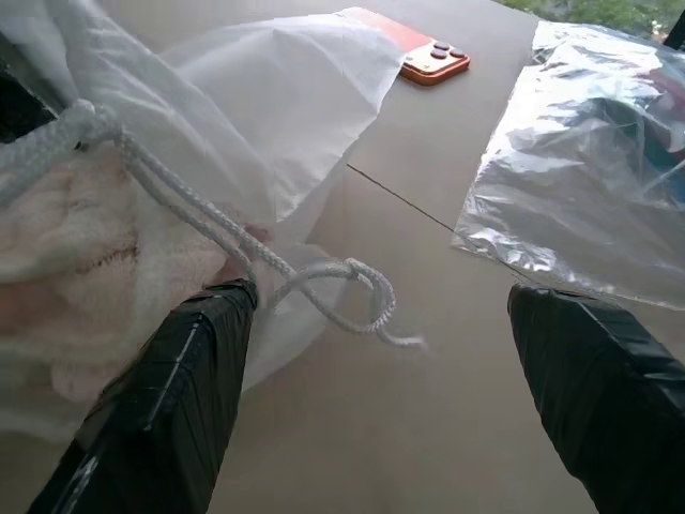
- How distant is the towel at pixel <75, 252> from point <448, 123>?
(A) 29.8 cm (B) 5.3 cm (C) 9.4 cm (D) 16.7 cm
- A
- i need the depth for point <214, 320>
(A) 25.9 cm (B) 7.4 cm (C) 13.9 cm
- B
- distance camera the towel at pixel <75, 252>
(A) 11.9 cm (B) 6.0 cm (C) 3.0 cm
- A
- Give me the depth of point <622, 95>.
(A) 53.5 cm (B) 30.8 cm
- B
- what depth is point <427, 285> at
(A) 10.8 cm (B) 23.4 cm
- B
- Taking 17 cm as the threshold, is point <392, 47> beyond it from the camera?
(A) No (B) Yes
- B
- Determine the additional camera distance of point <448, 123> over point <74, 20>.
(A) 44.0 cm (B) 82.3 cm (C) 153.7 cm (D) 23.6 cm
- D
- Taking depth into account, what's the distance between point <626, 108> and point <74, 20>?
(A) 7.1 cm (B) 33.4 cm (C) 15.4 cm
- B
